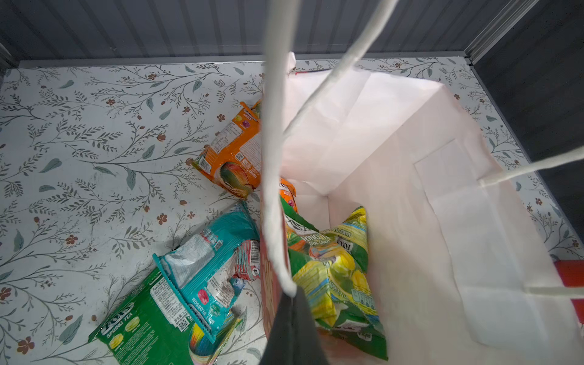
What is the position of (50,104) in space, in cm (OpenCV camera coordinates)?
(-45.7, -13.9, 38.6)

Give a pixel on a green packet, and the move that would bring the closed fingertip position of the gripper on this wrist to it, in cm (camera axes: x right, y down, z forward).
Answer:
(142, 326), offset (-19.6, 12.5, 17.3)

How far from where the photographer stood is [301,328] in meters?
0.069

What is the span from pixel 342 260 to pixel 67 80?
0.601m

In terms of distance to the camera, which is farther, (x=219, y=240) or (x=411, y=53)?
(x=411, y=53)

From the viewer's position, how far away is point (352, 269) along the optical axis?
217 millimetres

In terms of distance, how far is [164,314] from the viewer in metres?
0.275

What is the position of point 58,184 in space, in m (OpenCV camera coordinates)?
(-0.390, 0.003, 0.340)

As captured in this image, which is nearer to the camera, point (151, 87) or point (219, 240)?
point (219, 240)

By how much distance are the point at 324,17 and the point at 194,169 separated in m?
0.440

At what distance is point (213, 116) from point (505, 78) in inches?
31.99

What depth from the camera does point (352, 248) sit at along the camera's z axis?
0.243 meters

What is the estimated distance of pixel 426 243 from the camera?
0.603ft

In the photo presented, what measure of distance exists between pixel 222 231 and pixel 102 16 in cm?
46.5

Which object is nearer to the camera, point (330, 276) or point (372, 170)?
point (330, 276)

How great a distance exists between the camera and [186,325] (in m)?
0.273

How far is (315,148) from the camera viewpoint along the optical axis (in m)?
0.239

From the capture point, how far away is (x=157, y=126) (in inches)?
15.80
